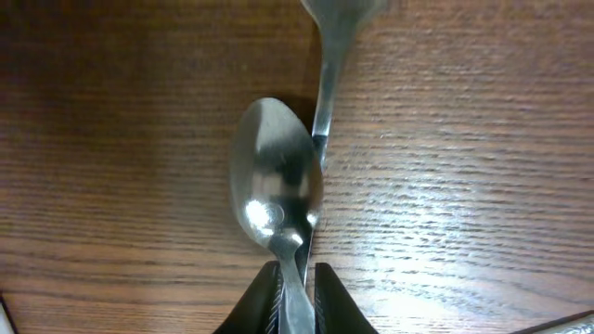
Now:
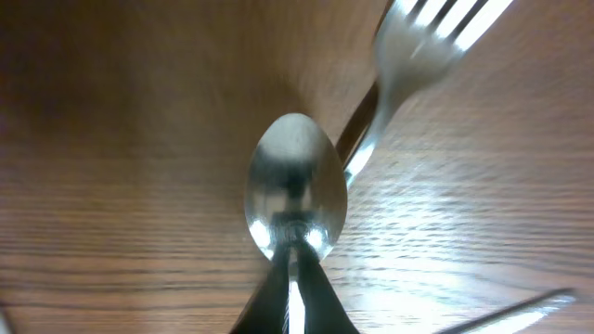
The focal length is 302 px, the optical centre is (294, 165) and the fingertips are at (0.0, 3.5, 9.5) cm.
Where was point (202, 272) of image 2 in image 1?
[216, 266]
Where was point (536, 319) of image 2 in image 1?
out of view
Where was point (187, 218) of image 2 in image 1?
[202, 206]
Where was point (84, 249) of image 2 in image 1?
[91, 235]
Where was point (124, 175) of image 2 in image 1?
[136, 158]
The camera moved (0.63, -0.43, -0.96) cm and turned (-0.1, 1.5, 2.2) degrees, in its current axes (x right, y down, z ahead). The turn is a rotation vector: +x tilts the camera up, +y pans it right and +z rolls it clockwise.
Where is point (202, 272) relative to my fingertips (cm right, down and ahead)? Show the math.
Same point in image 1: (216, 266)
Lens distortion: small
Corrected for the turn = (216, 266) rotated by (0.1, -1.5, -2.2) degrees = (212, 269)
Disparity in x = 212 - 202 = 10 px
Pixels from centre = 212 - 294 = -82 px
Depth = (focal length * move right - pixels from centre * move ahead) / disparity = (302 * 0.63 - (-82) * (-0.96)) / 10 = (190.26 - 78.72) / 10 = 111.54 / 10 = 11.2 cm
Right of the camera = (x - centre x) * depth / focal length = (202 - 294) * 11.2 / 302 = -3.4 cm
Down from the camera = (y - centre y) * depth / focal length = (272 - 165) * 11.2 / 302 = 4.0 cm
Offset = (right, down, depth) - fingertips = (-3.4, 4.0, 11.2) - (0.0, 3.5, 9.5) = (-3.4, 0.5, 1.7) cm
If I closed now, would that point be between the fingertips? maybe
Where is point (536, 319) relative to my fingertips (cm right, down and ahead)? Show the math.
Same point in image 1: out of view, so can't triangulate
Depth by eye: about 12.7 cm
Right of the camera = (x - centre x) * depth / focal length = (536 - 294) * 12.7 / 302 = 10.2 cm
Down from the camera = (y - centre y) * depth / focal length = (319 - 165) * 12.7 / 302 = 6.5 cm
Offset = (right, down, depth) - fingertips = (10.2, 6.5, 12.7) - (0.0, 3.5, 9.5) = (10.2, 3.0, 3.2) cm
If I closed now, would that point be between the fingertips? no
